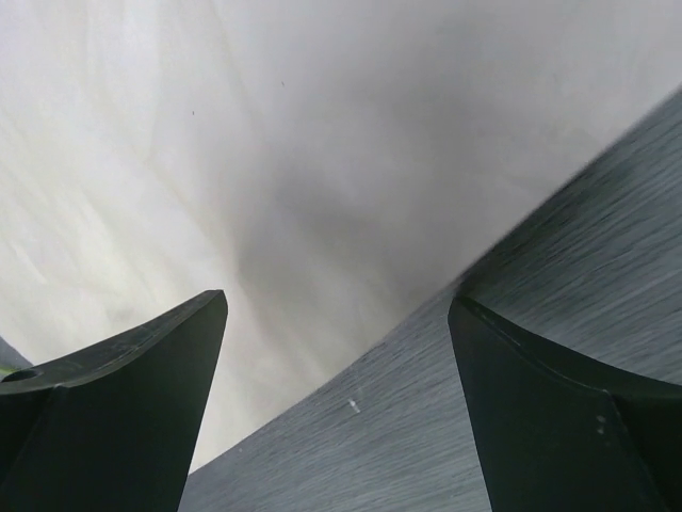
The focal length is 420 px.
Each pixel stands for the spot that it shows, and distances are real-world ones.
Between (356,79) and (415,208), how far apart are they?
46mm

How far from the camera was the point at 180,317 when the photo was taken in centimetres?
11.8

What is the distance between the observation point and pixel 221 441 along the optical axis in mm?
275

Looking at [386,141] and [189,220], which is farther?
[189,220]

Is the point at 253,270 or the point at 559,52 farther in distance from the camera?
the point at 253,270

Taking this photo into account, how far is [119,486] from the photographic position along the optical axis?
0.083m

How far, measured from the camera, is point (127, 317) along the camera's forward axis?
0.258 m

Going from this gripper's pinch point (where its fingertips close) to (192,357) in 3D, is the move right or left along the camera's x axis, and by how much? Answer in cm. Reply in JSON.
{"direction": "left", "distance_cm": 4.1}

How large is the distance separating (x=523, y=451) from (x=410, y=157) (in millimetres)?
90

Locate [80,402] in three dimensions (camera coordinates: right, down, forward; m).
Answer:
(-0.044, 0.025, 0.070)

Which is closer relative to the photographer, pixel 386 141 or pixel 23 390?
pixel 23 390

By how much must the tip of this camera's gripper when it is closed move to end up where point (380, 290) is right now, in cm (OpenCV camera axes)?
(1.8, -0.4, 1.6)

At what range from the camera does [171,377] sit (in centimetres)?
10.6

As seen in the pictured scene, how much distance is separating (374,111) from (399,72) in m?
0.014

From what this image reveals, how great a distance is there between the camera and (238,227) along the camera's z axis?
0.184 meters

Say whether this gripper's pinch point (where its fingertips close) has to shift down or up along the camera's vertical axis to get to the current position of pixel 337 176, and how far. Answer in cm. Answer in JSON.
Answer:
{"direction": "up", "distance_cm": 4.7}

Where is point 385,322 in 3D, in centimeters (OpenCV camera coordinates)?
(1.7, 2.8, 17.2)

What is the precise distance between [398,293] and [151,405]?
9.6 cm

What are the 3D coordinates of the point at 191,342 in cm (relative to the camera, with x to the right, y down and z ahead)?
(-4.4, 2.5, 12.0)

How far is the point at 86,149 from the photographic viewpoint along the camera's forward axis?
8.08 inches

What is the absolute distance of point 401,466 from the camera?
0.681ft

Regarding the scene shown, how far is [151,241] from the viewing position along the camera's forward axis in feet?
0.705

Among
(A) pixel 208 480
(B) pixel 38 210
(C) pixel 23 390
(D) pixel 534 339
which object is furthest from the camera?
(A) pixel 208 480

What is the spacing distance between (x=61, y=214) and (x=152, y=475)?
0.660ft

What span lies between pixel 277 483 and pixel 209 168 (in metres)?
0.206

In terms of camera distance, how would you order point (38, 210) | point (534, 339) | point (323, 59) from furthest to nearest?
1. point (38, 210)
2. point (323, 59)
3. point (534, 339)

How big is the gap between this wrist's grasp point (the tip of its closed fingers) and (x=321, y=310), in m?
0.036
